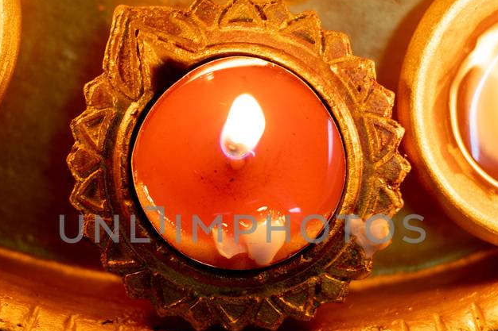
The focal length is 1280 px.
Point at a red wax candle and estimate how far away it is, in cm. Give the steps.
Position in the image: (239, 165)
Edges: (134, 140), (343, 188)
Apparent size = √((343 − 134)² + (188 − 140)²) = 214 px
True size ≈ 3.7 cm
Distance = focal length × true size ÷ apparent size = 1280 × 3.7 ÷ 214 = 22.1 cm
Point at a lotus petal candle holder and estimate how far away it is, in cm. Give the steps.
Position in the image: (226, 248)
Edges: (114, 19), (345, 288)
Apparent size = √((345 − 114)² + (288 − 19)²) = 355 px
True size ≈ 6.2 cm
Distance = focal length × true size ÷ apparent size = 1280 × 6.2 ÷ 355 = 22.4 cm
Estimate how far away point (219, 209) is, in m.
0.223
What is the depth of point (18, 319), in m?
0.226
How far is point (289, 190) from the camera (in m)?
0.224
